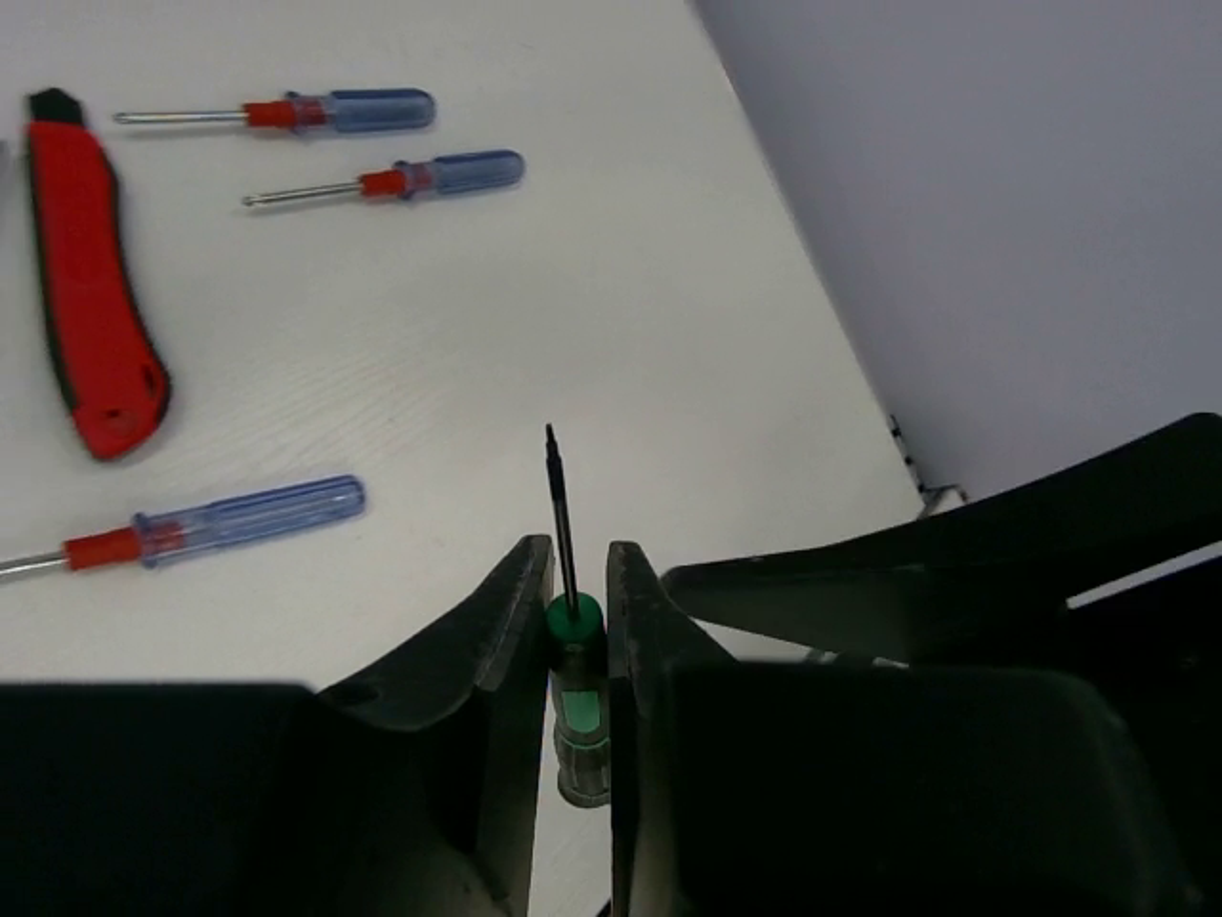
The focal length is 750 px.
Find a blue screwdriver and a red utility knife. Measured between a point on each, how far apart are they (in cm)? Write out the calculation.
Blue screwdriver: at (464, 172), depth ≈ 41.1 cm
Red utility knife: at (111, 377), depth ≈ 29.3 cm
Difference in the image plane ≈ 17.4 cm
Depth difference = 41.1 - 29.3 = 11.8 cm
Total distance = √(difference in the image plane² + depth difference²) = √(17.4² + 11.8²) = 21.0 cm
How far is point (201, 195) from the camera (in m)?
0.341
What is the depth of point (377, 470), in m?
0.372
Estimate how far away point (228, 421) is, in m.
0.334
